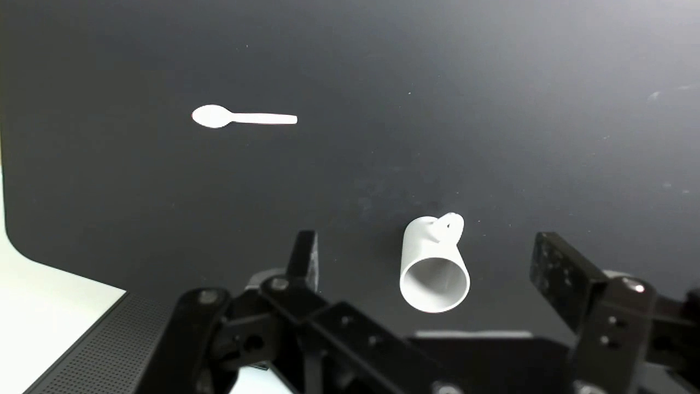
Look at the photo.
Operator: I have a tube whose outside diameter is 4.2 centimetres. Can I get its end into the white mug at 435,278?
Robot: Yes
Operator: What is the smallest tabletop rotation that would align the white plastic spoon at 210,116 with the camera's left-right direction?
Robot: About 1°
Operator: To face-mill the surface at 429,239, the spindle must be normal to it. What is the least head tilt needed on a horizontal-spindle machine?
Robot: About 4°
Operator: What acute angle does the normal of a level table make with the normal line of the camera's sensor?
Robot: About 23°
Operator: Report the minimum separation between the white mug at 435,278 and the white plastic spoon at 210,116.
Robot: About 21.8 centimetres
